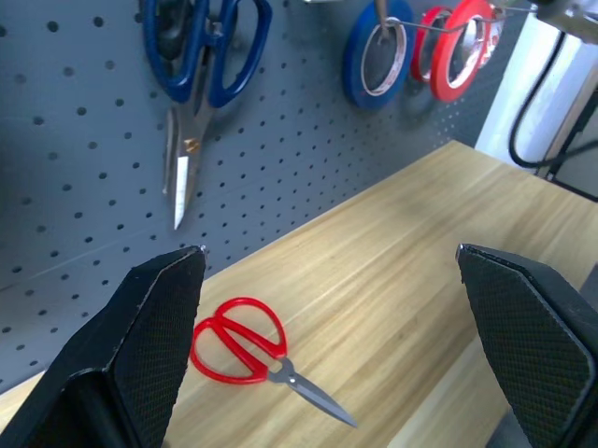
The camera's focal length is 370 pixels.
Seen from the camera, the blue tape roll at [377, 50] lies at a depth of 0.385 m.
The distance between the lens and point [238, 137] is 0.325 m.
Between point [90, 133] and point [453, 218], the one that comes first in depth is point [90, 133].
